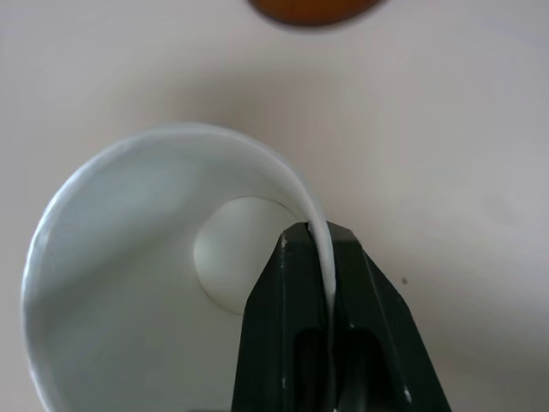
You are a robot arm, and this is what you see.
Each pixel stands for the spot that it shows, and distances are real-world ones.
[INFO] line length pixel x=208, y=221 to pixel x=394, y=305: 3.5 inches
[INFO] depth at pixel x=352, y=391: 2.4 inches
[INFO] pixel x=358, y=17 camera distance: 6.7 inches
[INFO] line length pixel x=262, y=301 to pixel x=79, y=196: 2.0 inches
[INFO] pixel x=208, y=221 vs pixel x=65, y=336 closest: Pixel x=65, y=336
